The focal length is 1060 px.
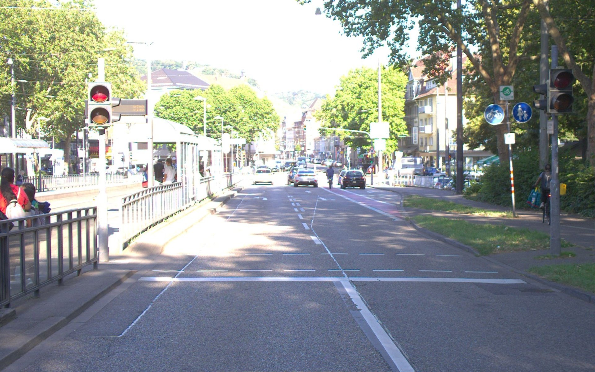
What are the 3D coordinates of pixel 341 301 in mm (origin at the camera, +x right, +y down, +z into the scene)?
(563, 1460, 13072)

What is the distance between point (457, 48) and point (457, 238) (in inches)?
1214

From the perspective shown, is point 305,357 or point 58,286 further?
point 58,286

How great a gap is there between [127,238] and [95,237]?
622 cm

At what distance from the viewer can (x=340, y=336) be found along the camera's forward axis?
10.3 metres

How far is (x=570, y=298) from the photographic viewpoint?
13787 mm

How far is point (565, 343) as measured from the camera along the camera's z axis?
988 centimetres

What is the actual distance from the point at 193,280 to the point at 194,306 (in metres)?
2.99

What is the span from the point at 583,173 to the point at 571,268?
1839 centimetres

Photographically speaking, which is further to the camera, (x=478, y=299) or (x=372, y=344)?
(x=478, y=299)

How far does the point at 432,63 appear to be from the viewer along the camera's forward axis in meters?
52.8

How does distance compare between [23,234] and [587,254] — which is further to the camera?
[587,254]

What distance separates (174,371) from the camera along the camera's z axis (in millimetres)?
8454

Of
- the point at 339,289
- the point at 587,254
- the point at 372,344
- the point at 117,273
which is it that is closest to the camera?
the point at 372,344

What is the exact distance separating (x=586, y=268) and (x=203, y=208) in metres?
21.8

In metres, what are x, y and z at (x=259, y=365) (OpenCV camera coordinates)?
(-0.30, 1.50, 8.73)

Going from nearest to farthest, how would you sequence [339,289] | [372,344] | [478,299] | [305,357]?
1. [305,357]
2. [372,344]
3. [478,299]
4. [339,289]

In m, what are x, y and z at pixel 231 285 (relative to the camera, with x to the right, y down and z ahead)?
(-0.91, 1.44, 15.01)

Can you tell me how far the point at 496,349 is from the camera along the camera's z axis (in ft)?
31.3

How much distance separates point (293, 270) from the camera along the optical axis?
1699cm

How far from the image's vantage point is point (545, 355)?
9.31 metres

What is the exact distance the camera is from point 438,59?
52.8m

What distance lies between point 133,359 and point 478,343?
3.18 m
